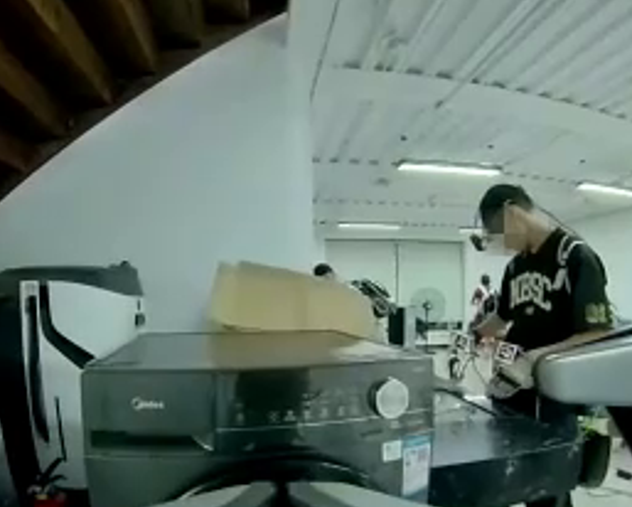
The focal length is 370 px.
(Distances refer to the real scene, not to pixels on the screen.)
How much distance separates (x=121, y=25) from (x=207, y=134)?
0.636 m

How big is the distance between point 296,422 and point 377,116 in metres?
3.386

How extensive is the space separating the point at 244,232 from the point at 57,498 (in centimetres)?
132.6

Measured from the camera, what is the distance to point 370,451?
1.844 ft

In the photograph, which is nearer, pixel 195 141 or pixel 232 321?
pixel 232 321

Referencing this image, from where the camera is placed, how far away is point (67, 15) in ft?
3.725

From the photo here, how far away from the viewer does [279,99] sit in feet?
6.218

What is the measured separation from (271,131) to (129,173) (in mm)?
737

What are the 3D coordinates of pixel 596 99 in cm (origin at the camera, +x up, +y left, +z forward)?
(140.9, -248.9, 287.7)

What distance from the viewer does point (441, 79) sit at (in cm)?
286.7

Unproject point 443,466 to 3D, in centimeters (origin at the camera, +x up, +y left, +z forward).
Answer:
(-48.3, -30.8, 76.3)

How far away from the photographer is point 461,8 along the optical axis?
2.052m

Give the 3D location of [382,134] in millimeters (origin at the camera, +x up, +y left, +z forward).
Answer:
(1237, -691, 3825)

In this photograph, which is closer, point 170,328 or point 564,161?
point 170,328

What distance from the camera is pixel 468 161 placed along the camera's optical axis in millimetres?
4301

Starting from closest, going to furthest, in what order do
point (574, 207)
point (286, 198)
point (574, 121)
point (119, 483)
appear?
point (119, 483)
point (286, 198)
point (574, 121)
point (574, 207)

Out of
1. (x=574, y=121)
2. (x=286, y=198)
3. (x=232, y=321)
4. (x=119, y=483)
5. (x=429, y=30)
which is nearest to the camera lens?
(x=119, y=483)

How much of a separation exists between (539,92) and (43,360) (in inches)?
151.31

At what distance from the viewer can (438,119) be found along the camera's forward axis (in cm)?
345.1

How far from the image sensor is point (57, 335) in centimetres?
108.6

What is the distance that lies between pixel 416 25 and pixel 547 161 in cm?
297.8

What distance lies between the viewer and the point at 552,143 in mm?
3795

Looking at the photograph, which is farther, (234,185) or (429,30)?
(429,30)
